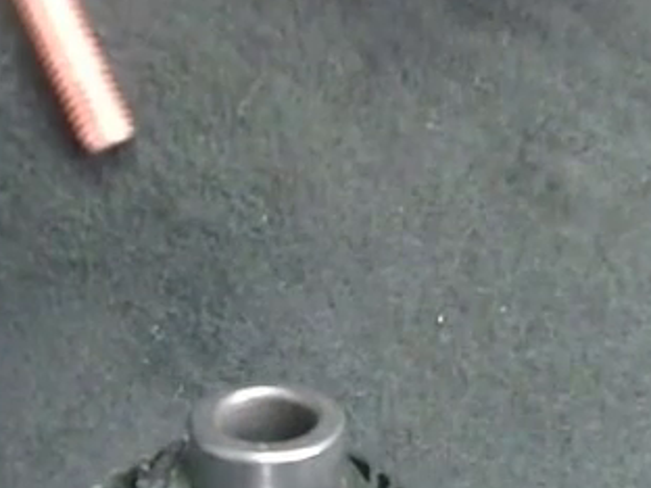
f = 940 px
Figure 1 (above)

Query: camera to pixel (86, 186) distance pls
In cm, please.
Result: About 16.5cm.
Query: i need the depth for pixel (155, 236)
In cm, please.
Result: About 16.6cm.
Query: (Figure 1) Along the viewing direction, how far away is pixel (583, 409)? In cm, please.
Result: About 17.5cm.
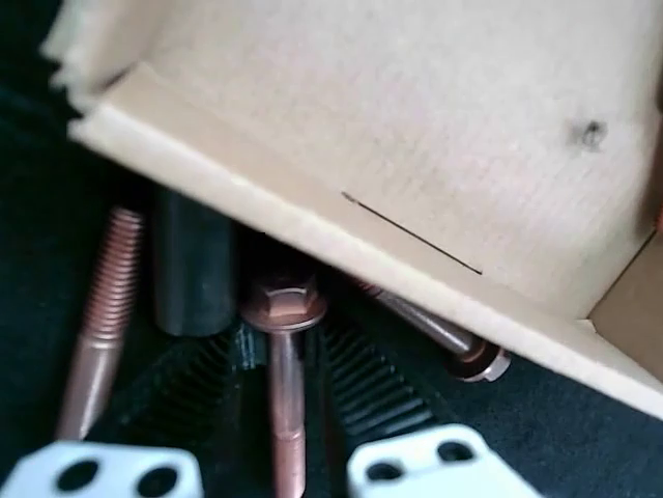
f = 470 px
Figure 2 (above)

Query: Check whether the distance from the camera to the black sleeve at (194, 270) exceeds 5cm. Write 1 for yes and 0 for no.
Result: 1
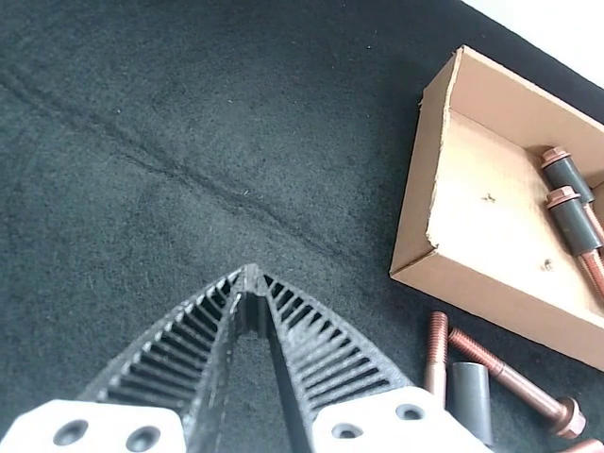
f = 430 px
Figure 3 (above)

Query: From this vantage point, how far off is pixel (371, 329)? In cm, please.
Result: About 23.1cm.
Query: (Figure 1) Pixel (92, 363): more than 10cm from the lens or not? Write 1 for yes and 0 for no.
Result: 1
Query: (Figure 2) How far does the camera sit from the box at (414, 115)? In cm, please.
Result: About 10.6cm.
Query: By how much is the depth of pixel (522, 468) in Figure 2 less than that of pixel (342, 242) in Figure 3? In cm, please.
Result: 8.9cm.
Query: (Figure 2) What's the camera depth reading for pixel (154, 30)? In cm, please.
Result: About 8.8cm.
